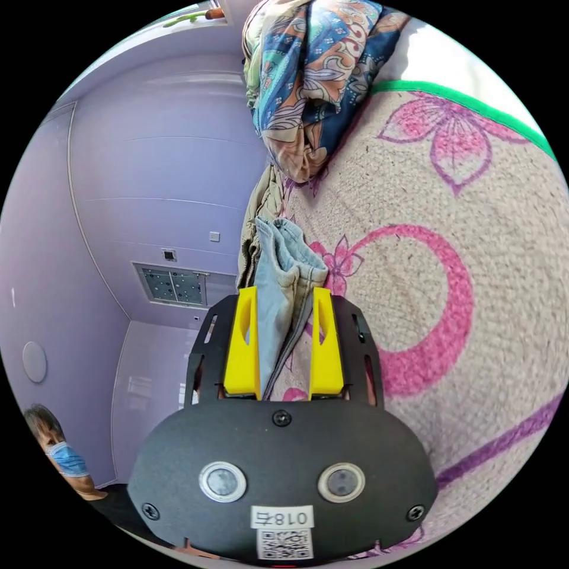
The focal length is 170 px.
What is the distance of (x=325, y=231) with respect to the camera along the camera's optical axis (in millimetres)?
177

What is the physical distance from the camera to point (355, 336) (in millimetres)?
79

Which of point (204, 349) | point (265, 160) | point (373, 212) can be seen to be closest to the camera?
point (204, 349)

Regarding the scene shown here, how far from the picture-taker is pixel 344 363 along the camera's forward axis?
0.068 metres

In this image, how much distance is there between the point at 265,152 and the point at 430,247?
1.305m

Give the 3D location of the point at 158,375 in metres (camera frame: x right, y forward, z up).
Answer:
(-2.056, 2.093, -1.395)

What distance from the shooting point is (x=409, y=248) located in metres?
0.078

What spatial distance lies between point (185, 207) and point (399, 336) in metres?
1.585

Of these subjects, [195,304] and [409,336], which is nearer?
[409,336]

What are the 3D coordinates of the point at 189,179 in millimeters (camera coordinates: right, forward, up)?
(-718, 1001, 851)

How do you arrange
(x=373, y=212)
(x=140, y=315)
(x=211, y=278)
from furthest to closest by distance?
(x=140, y=315), (x=211, y=278), (x=373, y=212)

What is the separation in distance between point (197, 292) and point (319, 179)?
220.3 centimetres

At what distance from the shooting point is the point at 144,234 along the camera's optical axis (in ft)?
4.157

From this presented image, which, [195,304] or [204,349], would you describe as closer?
[204,349]

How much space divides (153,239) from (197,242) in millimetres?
483

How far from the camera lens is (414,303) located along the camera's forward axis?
7.4 centimetres

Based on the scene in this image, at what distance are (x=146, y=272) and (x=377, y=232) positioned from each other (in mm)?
2346

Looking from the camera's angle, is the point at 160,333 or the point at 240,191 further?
the point at 160,333

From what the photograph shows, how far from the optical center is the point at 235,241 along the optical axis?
1514 mm

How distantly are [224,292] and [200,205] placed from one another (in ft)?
3.797

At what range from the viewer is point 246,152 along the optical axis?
0.923 metres

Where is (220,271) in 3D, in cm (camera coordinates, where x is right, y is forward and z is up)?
(-70.3, 177.7, 21.4)

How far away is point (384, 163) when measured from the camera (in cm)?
9.0
